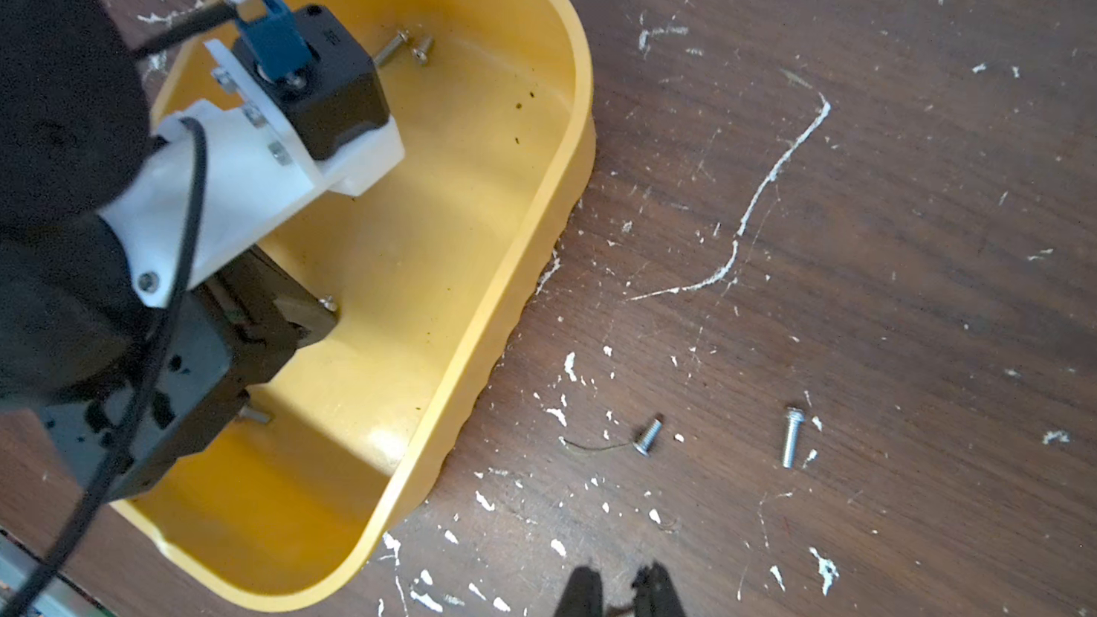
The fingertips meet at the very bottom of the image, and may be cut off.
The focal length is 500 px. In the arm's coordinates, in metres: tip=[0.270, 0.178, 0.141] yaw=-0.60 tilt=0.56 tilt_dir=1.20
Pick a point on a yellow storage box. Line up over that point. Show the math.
Yellow storage box: pixel (545, 212)
Where the gripper would land: (655, 463)
Gap right in the picture ≈ -0.036 m
Gap up in the picture ≈ 0.094 m
Picture right, in the arm's axes = (cos(yaw), sin(yaw)) = (cos(-0.60), sin(-0.60)) = (0.825, -0.565)
Picture up, in the arm's axes = (-sin(yaw), cos(yaw)) = (0.565, 0.825)
Move = gap right * picture right + gap up * picture up = -0.036 * (0.825, -0.565) + 0.094 * (0.565, 0.825) = (0.023, 0.098) m
Goal = tip + move = (0.270, 0.178) + (0.023, 0.098) = (0.293, 0.276) m
Distance to move = sqrt(0.023^2 + 0.098^2) = 0.101 m
Lined up to begin with (within 0.02 m)? 0.101 >= 0.02, so no
